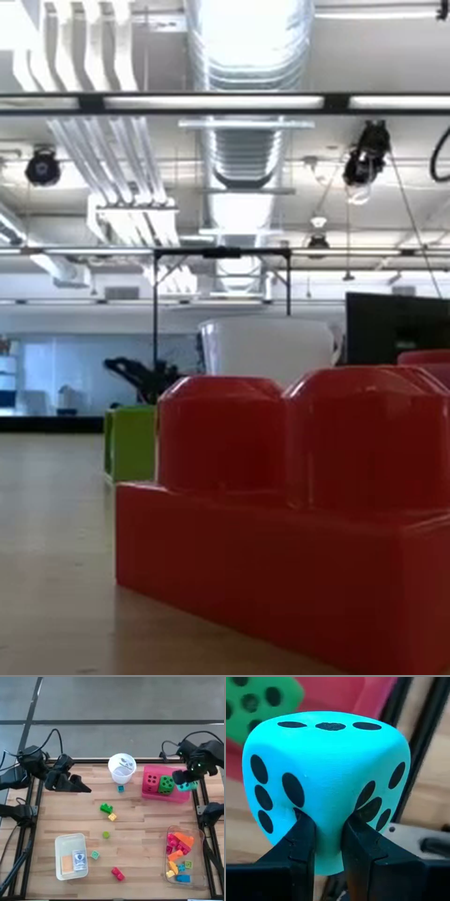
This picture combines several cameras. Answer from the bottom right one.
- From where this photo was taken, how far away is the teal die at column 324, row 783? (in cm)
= 8.5
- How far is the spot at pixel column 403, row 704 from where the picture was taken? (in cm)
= 27.7
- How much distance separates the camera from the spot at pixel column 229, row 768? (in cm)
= 26.6
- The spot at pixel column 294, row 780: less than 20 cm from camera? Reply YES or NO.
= YES
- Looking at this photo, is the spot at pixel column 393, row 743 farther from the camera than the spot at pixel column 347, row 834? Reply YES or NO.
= YES
